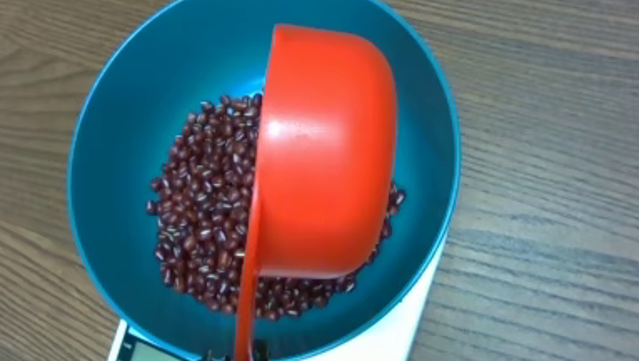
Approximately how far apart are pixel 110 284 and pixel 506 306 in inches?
7.73

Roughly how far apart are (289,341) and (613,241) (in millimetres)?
175

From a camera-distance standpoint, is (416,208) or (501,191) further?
(501,191)

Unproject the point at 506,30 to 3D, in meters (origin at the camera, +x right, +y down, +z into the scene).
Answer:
(0.106, -0.086, 0.327)

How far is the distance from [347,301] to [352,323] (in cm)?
3.7

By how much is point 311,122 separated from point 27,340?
0.299 m

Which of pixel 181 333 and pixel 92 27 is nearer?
pixel 181 333

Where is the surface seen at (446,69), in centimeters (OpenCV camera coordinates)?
(7.3, -6.4, 32.7)

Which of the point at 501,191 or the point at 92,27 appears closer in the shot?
the point at 501,191

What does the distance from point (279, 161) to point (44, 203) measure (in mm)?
293

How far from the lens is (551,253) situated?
0.957ft

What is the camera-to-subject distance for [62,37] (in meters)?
0.379

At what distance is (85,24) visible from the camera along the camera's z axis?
1.241ft

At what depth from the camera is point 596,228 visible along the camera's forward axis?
29.2cm

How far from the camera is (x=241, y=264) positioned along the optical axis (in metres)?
0.251

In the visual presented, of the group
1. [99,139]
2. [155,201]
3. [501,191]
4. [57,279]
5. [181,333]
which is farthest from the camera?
[57,279]

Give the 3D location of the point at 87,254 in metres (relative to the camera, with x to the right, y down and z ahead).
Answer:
(-0.099, 0.032, 0.220)

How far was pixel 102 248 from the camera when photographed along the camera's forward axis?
0.231 metres

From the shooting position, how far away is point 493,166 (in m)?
0.307

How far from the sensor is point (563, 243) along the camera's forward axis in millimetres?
292

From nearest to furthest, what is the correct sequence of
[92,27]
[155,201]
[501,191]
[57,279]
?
[155,201]
[501,191]
[57,279]
[92,27]

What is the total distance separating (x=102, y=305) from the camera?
321 mm

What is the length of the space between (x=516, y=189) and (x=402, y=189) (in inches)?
2.98
